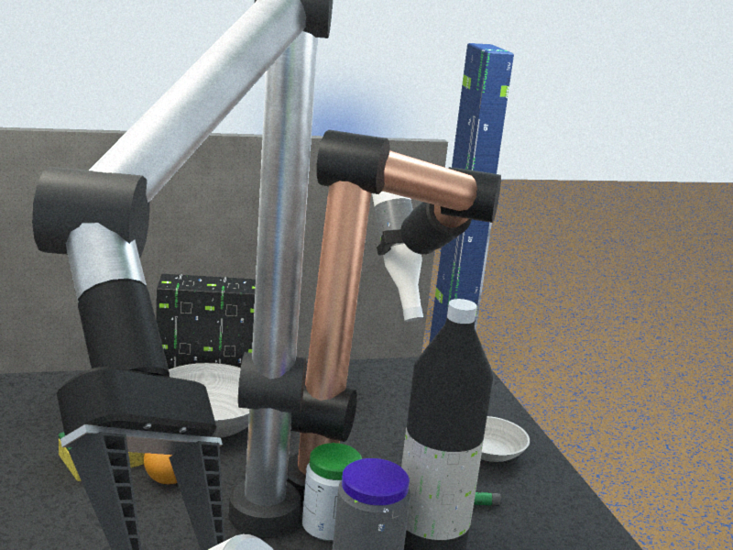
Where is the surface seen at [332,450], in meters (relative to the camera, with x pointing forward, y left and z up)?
(1.144, 0.040, -0.206)

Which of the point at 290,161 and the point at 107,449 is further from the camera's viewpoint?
the point at 290,161

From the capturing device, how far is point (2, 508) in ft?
3.758

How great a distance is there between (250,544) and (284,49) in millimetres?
474

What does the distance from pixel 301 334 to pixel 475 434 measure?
2.833 ft

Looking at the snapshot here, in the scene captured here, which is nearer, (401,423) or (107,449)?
(107,449)

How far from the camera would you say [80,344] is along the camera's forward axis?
177.5 centimetres

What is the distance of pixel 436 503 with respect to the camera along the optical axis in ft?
3.554

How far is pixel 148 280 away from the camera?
176.5cm

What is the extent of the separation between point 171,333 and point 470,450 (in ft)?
1.773

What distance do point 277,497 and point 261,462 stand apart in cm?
5.3

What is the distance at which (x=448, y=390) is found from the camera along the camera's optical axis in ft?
3.389

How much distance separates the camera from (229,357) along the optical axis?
1.438m

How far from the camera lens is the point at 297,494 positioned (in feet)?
3.828

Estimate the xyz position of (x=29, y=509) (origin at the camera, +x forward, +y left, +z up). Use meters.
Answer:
(1.149, 0.397, -0.276)

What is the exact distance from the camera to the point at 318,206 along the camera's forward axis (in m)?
1.800

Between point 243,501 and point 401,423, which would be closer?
point 243,501
